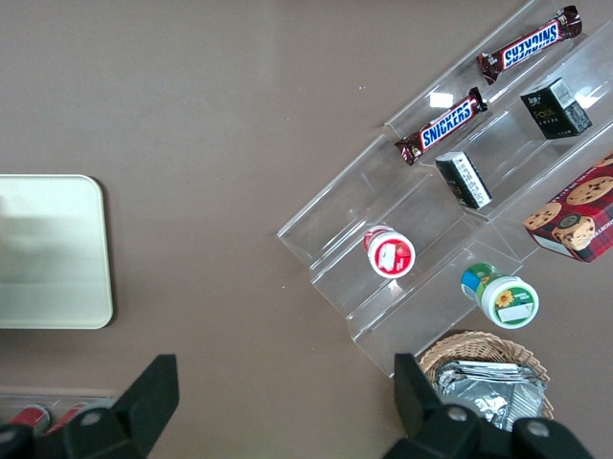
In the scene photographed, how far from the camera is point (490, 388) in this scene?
22.71 inches

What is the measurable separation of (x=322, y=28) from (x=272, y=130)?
0.16m

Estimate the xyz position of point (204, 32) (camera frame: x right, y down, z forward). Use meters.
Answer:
(-0.158, -0.285, 0.558)

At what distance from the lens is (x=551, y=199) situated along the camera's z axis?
21.41 inches

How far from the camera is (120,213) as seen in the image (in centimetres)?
60.5

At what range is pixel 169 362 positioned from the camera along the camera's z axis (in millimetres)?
133

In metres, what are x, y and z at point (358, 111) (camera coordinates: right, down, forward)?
(0.070, -0.175, 0.575)

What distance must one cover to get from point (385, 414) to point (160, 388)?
24.80 inches

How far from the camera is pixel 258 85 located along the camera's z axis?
57.0cm

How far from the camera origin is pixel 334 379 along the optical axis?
2.120 ft

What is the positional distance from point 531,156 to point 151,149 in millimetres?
577

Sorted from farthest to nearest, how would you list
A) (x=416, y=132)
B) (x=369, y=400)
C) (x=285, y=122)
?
1. (x=369, y=400)
2. (x=285, y=122)
3. (x=416, y=132)

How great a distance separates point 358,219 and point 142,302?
1.246 ft

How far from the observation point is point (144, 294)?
2.054 feet

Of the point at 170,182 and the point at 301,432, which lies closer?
the point at 170,182

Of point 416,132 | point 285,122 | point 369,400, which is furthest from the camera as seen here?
point 369,400

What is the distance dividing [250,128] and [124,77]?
199mm

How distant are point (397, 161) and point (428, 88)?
11.4 cm

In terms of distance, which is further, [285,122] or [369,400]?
[369,400]

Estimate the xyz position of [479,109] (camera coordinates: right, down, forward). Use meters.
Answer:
(0.222, -0.156, 0.507)

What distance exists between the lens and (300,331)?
63.2cm

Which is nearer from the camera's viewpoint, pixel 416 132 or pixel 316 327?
pixel 416 132

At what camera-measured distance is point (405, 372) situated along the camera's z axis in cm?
12.3
